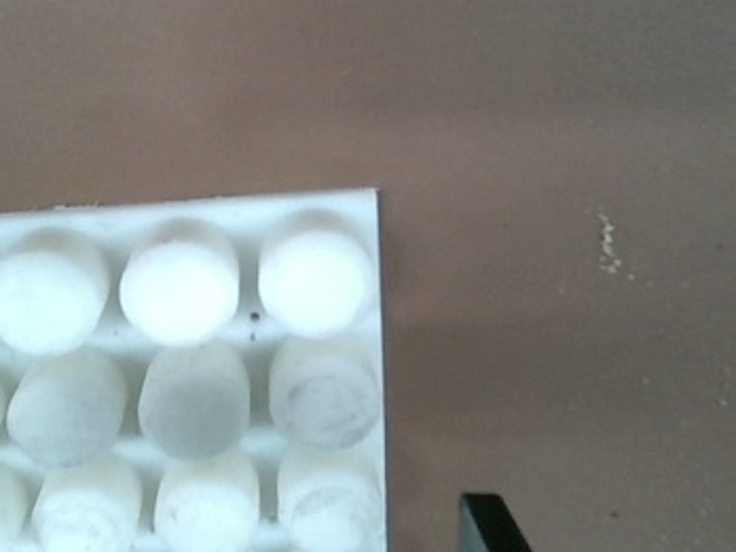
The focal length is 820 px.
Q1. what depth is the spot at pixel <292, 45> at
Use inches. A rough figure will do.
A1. 7 inches

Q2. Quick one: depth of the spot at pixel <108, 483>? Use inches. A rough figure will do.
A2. 8 inches

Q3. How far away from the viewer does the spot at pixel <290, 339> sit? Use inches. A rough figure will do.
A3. 8 inches

